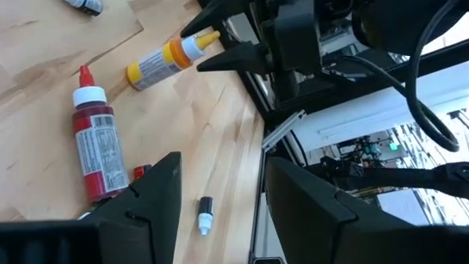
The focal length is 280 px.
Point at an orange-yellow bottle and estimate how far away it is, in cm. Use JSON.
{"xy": [170, 58], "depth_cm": 30.2}
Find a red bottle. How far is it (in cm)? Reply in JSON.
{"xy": [98, 143], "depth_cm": 22.3}
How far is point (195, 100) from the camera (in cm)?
44.8
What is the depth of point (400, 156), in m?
3.34
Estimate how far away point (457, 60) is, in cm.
51.2
